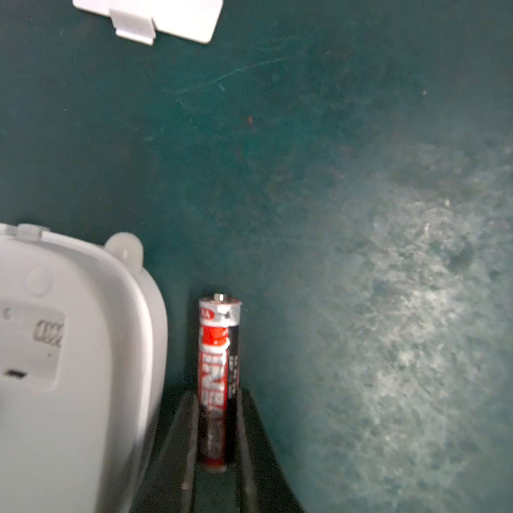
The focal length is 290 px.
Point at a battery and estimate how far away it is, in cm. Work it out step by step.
Location: (219, 369)
Endpoints: (198, 382), (239, 383)
Apparent span = √((239 − 198)² + (383 − 382)²) = 41 px
Real span ≈ 1.2 cm
Distance from the camera = focal length × real span ÷ apparent span = 290 × 1.2 ÷ 41 = 8.5 cm
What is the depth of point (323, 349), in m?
0.09
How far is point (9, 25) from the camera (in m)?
0.11
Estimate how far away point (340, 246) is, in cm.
9.1
